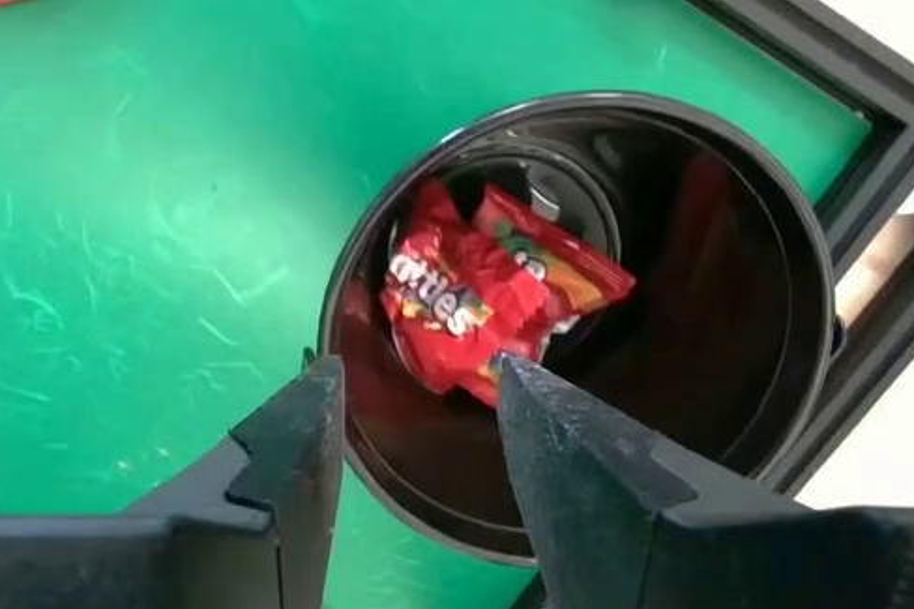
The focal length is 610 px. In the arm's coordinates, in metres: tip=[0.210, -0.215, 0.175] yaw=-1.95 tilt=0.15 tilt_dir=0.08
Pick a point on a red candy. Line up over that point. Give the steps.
Red candy: pixel (486, 293)
Where the gripper would land: (432, 257)
Offset right in the image ≈ 0.021 m
Offset up in the image ≈ -0.011 m
Image right, in the arm's axes = (cos(yaw), sin(yaw)) = (cos(-1.95), sin(-1.95)) = (-0.370, -0.929)
Image up, in the arm's axes = (-sin(yaw), cos(yaw)) = (0.929, -0.370)
Move = offset right × image right + offset up × image up = 0.021 × (-0.370, -0.929) + (-0.011) × (0.929, -0.370) = (-0.018, -0.015) m
Target = tip + move = (0.210, -0.215) + (-0.018, -0.015) = (0.192, -0.230) m
Length of the move = √((-0.018)² + (-0.015)²) = 0.023 m
Lined up before the move (within 0.02 m)? 0.023 ≥ 0.02, so no
